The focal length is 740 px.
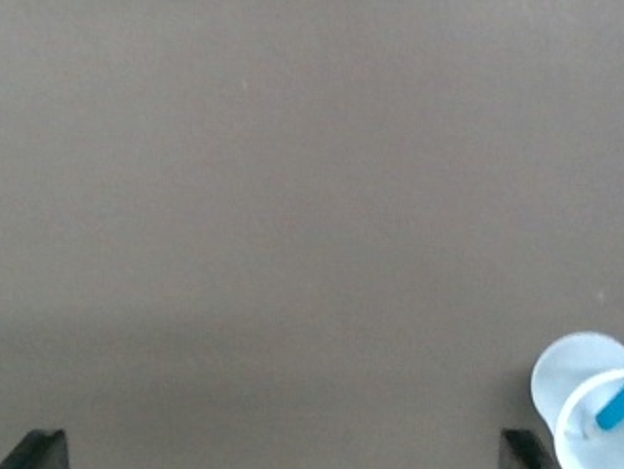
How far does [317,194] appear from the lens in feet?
1.832

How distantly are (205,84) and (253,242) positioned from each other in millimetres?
125

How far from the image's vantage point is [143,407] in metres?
0.600

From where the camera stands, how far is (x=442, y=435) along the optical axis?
0.582m

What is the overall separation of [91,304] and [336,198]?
213mm

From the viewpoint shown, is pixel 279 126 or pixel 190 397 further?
pixel 190 397

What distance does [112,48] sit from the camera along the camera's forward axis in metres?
0.553

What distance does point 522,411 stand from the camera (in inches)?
22.54

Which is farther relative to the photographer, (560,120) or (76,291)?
(76,291)

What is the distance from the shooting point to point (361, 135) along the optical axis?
1.797 ft

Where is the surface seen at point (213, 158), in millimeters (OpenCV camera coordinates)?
(-75, -58, 560)

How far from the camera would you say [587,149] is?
0.535m

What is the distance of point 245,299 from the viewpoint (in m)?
0.577

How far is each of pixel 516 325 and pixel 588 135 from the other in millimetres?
152

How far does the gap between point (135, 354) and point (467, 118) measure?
31.8 centimetres

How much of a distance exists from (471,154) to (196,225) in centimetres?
21.6

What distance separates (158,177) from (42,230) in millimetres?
104

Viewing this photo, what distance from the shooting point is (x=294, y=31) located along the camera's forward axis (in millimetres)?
539

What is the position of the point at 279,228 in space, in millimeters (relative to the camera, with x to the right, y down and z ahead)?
(-25, -5, 565)

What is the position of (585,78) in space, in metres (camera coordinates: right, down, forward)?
(0.199, -0.114, 0.527)
